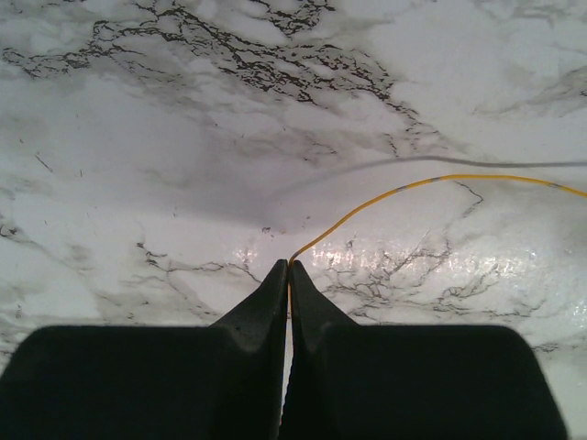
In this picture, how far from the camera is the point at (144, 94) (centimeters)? approx. 14 cm
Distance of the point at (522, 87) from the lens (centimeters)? approx. 13 cm
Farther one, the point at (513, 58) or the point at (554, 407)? the point at (513, 58)
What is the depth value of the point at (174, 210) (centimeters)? approx. 17 cm
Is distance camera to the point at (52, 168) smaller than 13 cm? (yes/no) no
